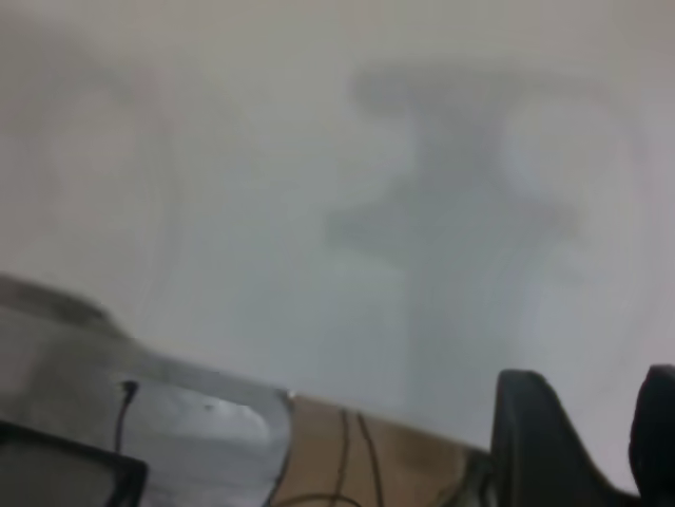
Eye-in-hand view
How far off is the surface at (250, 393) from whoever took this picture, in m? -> 0.444 m
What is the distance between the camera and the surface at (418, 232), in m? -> 0.418 m
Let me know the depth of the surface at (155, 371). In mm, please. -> 441 mm
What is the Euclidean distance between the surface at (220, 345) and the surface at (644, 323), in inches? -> 11.2 in
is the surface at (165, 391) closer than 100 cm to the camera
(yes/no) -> yes
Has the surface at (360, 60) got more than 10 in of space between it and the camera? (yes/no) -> yes
